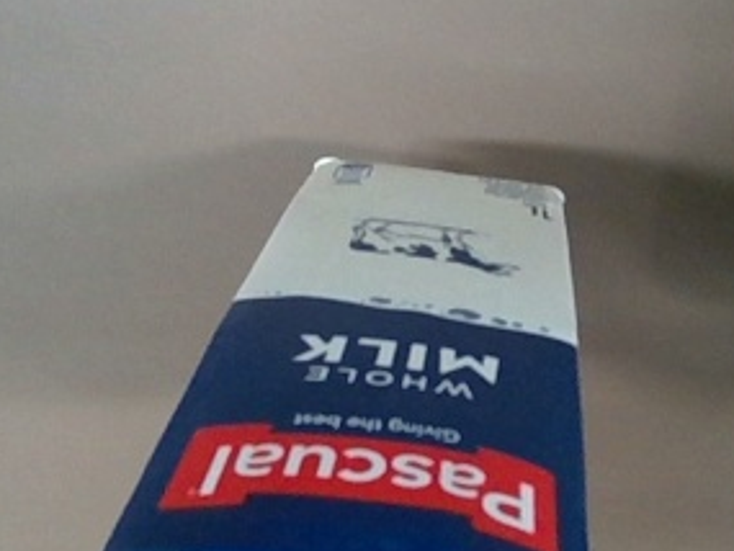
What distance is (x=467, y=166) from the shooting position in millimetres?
366

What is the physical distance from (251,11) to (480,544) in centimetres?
26.8

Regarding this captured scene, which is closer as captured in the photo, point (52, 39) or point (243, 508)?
point (243, 508)

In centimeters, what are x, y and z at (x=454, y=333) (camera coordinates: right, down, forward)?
(1.6, 1.1, 18.2)

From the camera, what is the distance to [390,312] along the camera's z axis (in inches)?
7.46

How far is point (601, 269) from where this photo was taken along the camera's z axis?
1.224ft

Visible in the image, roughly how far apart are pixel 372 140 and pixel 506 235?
0.143m

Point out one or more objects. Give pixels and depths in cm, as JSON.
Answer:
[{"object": "milk", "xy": [390, 438], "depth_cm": 14.8}]

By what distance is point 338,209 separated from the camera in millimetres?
243

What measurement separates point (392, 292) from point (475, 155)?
0.175 meters

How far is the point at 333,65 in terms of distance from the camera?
14.13 inches

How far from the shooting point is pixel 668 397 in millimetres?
388

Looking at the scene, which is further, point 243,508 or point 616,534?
point 616,534

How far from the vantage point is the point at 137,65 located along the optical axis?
36.8 centimetres

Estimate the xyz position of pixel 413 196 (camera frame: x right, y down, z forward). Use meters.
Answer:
(0.012, -0.020, 0.257)

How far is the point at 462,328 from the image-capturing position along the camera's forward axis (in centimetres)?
18.5

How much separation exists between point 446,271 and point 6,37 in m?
0.233

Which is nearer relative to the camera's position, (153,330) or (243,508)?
(243,508)
